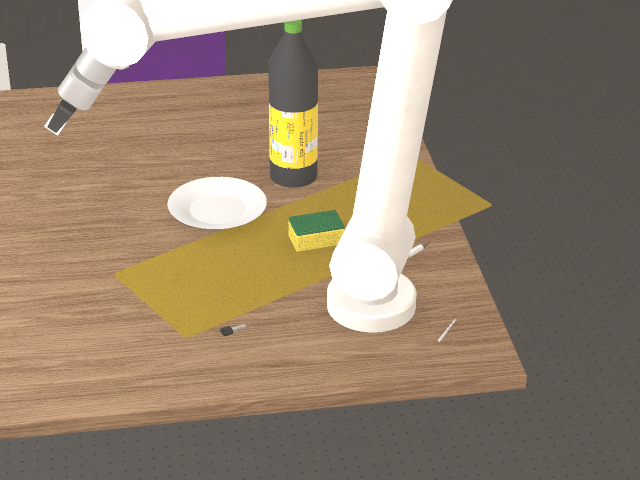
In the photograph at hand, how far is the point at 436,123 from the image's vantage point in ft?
14.28

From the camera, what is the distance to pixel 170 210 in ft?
8.50

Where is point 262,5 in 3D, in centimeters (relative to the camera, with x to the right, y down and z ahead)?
(-8.2, -33.6, 211.1)

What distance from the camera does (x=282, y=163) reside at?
8.761ft

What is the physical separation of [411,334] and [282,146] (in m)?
0.50

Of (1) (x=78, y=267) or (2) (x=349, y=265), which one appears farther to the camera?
(1) (x=78, y=267)

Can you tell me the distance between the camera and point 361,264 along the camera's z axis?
2.27m

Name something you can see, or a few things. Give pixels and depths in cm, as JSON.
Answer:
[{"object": "bottle", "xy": [293, 110], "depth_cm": 260.5}, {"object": "plate", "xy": [217, 202], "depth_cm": 264.0}]

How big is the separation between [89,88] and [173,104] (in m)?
0.68

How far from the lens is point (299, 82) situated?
2.58 meters

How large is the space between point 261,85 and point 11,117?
0.51 metres

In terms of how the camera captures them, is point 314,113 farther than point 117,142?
No

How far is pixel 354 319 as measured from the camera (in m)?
2.32

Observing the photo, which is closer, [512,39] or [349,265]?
[349,265]

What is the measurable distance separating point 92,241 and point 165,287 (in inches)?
7.62

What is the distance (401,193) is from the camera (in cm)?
221.8

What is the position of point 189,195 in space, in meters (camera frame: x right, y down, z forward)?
(-0.235, -0.080, 2.648)

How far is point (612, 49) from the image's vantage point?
477.4 centimetres
